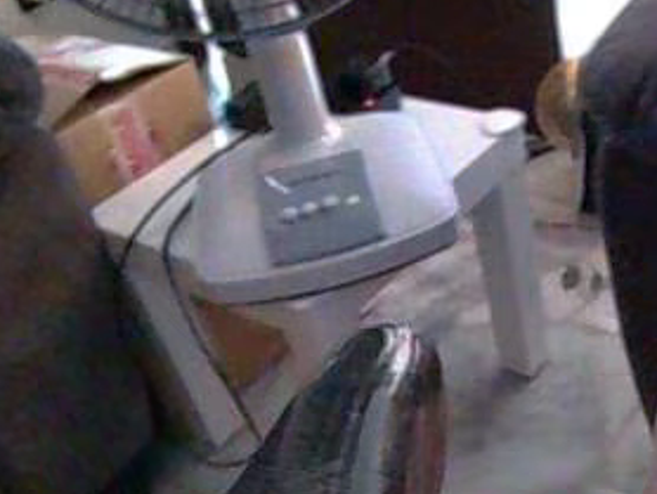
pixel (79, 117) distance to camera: 106.2 centimeters
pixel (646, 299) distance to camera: 74.0 centimeters
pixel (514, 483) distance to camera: 102.9 centimeters
